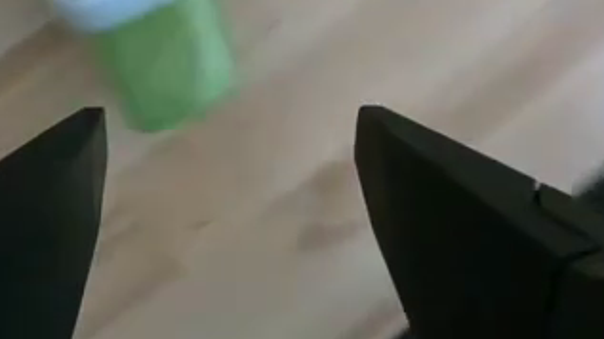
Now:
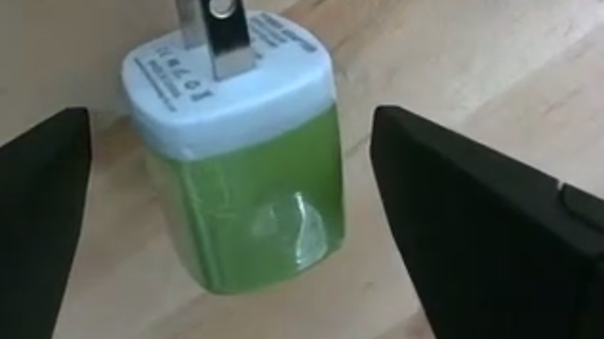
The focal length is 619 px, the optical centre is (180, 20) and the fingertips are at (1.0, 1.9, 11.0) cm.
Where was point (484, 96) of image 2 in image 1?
out of view
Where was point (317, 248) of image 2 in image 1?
[209, 90]
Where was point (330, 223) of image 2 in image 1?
[215, 70]
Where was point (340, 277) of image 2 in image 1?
[241, 124]
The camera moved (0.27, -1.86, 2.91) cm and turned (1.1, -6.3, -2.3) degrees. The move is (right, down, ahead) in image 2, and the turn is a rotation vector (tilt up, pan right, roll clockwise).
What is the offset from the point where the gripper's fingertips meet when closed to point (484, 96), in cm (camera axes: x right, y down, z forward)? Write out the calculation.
In image 1: out of view, so can't triangulate
Depth ≈ 12.8 cm
Right of the camera = (x - centre x) × depth / focal length = (484 - 180) × 12.8 / 619 = 6.3 cm
Down from the camera = (y - centre y) × depth / focal length = (96 - 20) × 12.8 / 619 = 1.6 cm
From the fingertips = (right, down, depth) - fingertips = (6.3, 1.6, 12.8) - (1.0, 1.9, 11.0) = (5.3, -0.3, 1.8) cm
Would closing now pinch that exact spot? no
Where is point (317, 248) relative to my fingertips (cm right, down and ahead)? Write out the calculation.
In image 1: (209, 90)
Lens distortion: small
With the camera's turn undone = (209, 90) rotated by (-1.1, 6.3, 2.3) degrees = (275, 105)
Disparity in y = 105 - 248 = -143 px
Pixels from centre = 105 - 20 = 85 px
Depth = (focal length × move down - pixels from centre × move ahead) / disparity = (619 × (-1.86) - 85 × 2.91) / (-143) = (-1151.34 - 247.35) / (-143) = -1398.69 / (-143) = 9.8 cm
Right of the camera = (x - centre x) × depth / focal length = (317 - 180) × 9.8 / 619 = 2.2 cm
Down from the camera = (y - centre y) × depth / focal length = (248 - 20) × 9.8 / 619 = 3.6 cm
From the fingertips = (right, down, depth) - fingertips = (2.2, 3.6, 9.8) - (1.0, 1.9, 11.0) = (1.2, 1.7, -1.2) cm
Would closing now pinch that exact spot? maybe
